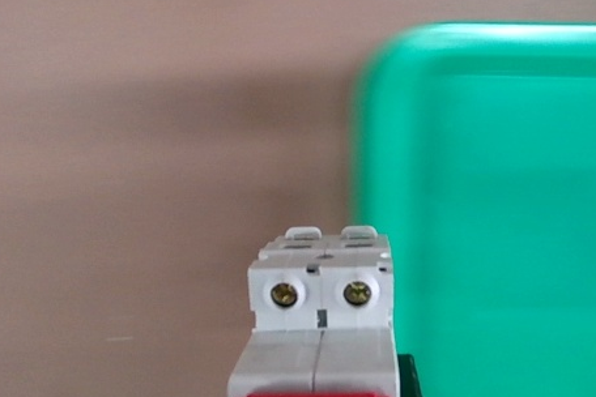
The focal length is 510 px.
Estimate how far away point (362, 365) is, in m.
0.110
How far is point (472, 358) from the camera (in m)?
0.289
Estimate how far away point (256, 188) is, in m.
0.268
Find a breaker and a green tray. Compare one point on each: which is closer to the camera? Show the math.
Breaker: at (316, 338), depth ≈ 12.1 cm
Green tray: at (571, 235), depth ≈ 26.5 cm
Compare the depths: 12.1 < 26.5
Closer to the camera: breaker
